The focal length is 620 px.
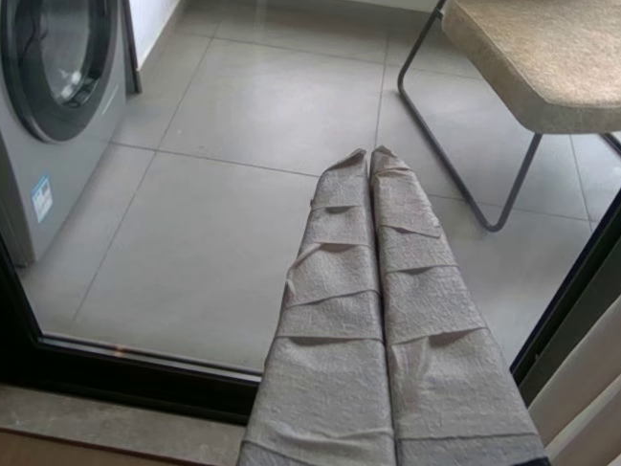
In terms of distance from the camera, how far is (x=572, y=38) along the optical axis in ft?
4.082

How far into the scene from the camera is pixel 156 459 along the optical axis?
101.8cm

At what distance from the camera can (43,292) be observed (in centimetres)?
117.1

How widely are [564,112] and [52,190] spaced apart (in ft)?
3.132

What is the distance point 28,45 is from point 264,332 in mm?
635

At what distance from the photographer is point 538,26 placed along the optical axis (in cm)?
126.1

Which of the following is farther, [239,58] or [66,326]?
[239,58]

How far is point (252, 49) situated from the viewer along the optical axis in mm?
1665

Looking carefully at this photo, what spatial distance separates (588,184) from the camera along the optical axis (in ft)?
4.809

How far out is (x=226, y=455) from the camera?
1.037 m

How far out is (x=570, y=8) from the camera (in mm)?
1319

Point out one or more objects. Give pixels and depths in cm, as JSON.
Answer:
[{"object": "silver washing machine", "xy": [17, 17], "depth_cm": 91.3}]

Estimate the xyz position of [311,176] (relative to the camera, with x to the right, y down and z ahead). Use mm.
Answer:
(2, -131, 1415)

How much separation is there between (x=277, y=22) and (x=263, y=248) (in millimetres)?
797

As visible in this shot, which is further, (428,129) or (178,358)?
(428,129)

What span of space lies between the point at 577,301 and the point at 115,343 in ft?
2.582

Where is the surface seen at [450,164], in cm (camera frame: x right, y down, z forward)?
(33.5, -16.7, 146.8)
